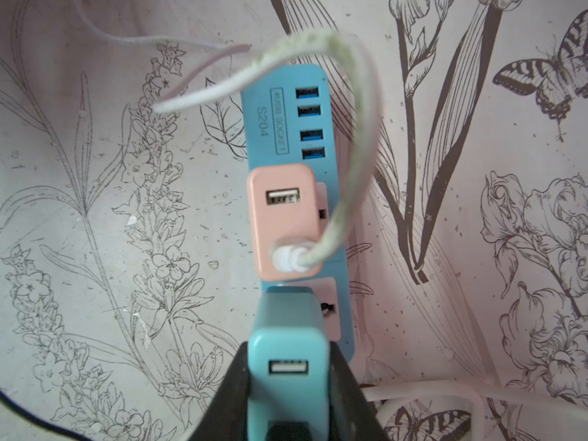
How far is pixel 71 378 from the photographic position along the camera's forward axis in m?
0.15

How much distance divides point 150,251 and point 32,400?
112 mm

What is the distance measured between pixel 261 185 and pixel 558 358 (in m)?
0.26

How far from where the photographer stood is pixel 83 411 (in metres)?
0.16

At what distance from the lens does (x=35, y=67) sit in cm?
14.8

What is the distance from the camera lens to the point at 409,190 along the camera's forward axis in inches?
6.89

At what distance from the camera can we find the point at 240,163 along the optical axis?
16.2 centimetres

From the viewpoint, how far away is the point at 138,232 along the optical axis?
0.16 meters

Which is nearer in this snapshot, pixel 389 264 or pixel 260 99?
pixel 260 99

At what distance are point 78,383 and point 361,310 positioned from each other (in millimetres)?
188

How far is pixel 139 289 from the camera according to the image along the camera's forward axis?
15.7cm

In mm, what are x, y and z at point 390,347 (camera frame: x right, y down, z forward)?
(67, 83, 176)

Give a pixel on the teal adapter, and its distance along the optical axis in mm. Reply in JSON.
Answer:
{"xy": [285, 324], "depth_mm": 79}

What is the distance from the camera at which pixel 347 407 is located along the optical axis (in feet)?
0.22

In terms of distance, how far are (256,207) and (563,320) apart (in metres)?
0.25

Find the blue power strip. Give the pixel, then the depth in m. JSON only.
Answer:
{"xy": [250, 96], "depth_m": 0.129}

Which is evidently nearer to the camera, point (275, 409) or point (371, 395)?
point (275, 409)

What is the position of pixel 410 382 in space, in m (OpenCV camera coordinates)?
(0.081, 0.105, 0.178)

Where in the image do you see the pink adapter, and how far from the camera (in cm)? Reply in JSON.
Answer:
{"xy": [282, 217], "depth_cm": 9.0}

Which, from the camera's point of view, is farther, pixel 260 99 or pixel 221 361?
pixel 221 361
